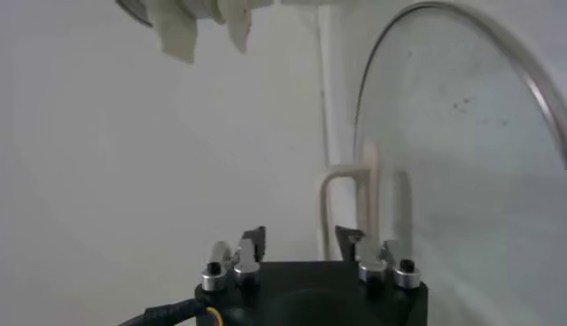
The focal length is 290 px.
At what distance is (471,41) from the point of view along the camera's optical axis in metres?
0.14

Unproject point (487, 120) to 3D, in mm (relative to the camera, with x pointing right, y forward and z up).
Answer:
(97, 138, 22)

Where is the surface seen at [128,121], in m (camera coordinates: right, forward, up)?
(-0.332, 0.607, 0.092)

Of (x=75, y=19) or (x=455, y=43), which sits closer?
(x=455, y=43)

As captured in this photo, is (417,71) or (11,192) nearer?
(417,71)

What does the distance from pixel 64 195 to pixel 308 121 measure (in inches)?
21.78

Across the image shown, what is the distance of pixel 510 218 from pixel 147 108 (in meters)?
0.63

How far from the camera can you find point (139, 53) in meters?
0.59

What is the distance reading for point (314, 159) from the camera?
61.5 centimetres

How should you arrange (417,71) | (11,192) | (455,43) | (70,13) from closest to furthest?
1. (455,43)
2. (417,71)
3. (70,13)
4. (11,192)

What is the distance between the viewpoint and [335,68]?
17.86 inches

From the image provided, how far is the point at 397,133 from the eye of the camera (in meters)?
0.24

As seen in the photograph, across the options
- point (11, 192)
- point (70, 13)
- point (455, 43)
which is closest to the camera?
point (455, 43)

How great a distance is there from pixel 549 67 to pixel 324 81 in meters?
0.47

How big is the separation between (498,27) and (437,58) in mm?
49

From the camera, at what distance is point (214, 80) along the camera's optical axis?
1.951 ft

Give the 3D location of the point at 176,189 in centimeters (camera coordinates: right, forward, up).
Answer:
(-23.6, 62.5, -5.0)

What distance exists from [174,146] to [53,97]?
270mm

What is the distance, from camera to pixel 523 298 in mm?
128

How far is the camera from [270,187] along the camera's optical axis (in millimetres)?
623

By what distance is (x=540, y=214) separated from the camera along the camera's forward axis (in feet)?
0.38

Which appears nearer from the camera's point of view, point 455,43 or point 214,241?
point 455,43

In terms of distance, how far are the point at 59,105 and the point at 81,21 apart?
17.7 cm
